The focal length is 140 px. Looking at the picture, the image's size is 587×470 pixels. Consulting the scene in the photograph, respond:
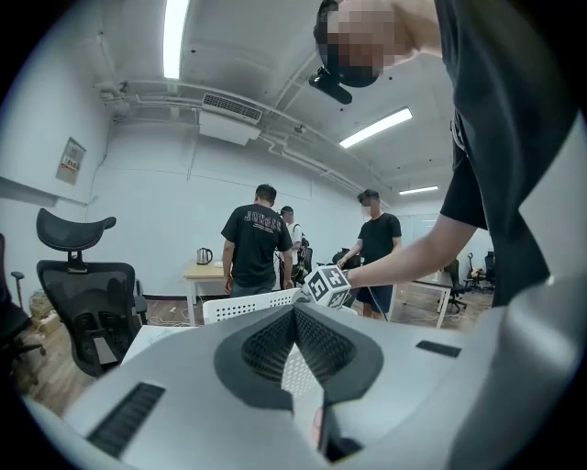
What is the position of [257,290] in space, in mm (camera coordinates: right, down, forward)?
(-288, 451, 1062)

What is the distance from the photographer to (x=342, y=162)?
3590 millimetres

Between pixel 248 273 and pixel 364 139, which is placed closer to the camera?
pixel 248 273

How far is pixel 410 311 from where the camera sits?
1.858 m

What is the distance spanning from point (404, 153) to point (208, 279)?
506.1 cm

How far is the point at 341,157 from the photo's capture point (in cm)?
340.3

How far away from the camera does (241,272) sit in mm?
1017

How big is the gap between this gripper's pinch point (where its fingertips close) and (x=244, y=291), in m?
1.075

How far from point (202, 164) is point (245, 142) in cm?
85.6

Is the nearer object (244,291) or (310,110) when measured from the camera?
(244,291)

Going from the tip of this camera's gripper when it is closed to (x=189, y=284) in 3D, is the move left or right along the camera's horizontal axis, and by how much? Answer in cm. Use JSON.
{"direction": "left", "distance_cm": 102.8}

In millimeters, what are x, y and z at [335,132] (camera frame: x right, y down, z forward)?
(951, -2303, 2619)

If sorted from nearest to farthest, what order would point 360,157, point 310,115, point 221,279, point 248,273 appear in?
point 248,273, point 221,279, point 310,115, point 360,157

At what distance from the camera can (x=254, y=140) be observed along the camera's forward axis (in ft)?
8.131

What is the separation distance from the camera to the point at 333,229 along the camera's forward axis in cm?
366.4

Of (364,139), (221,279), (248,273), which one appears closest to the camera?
(248,273)

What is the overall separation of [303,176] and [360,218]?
2583 mm

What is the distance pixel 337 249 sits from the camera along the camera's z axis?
375.7cm

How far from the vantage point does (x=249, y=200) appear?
2.486m

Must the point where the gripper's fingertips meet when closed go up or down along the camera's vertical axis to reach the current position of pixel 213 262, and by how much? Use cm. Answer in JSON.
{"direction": "down", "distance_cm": 35.1}

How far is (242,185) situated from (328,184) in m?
2.303

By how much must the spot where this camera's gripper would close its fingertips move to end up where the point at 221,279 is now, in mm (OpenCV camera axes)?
(-741, 404, 1187)

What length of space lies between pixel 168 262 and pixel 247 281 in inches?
70.87

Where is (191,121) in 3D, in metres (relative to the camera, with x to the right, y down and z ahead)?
(-1.788, -2.004, 1.692)

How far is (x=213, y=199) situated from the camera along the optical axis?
2146mm

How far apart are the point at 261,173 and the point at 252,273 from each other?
2218mm

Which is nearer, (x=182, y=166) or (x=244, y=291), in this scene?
(x=244, y=291)
